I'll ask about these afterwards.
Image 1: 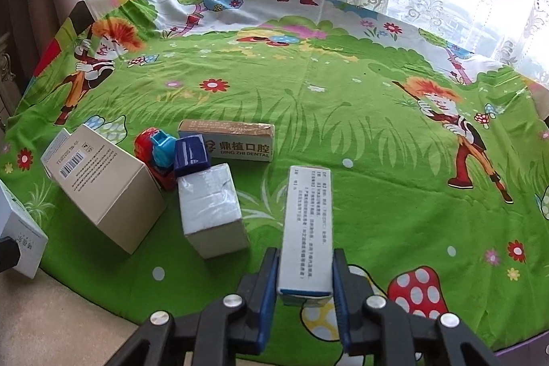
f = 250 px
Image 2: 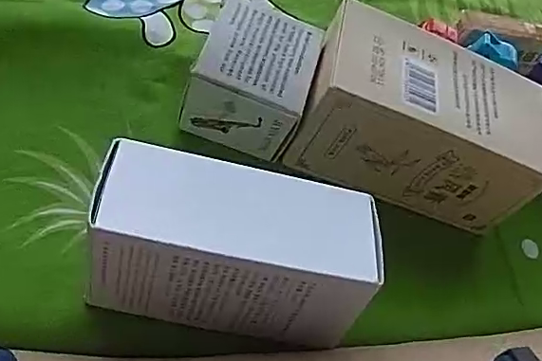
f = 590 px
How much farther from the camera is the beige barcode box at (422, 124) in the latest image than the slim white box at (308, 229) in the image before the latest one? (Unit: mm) 79 mm
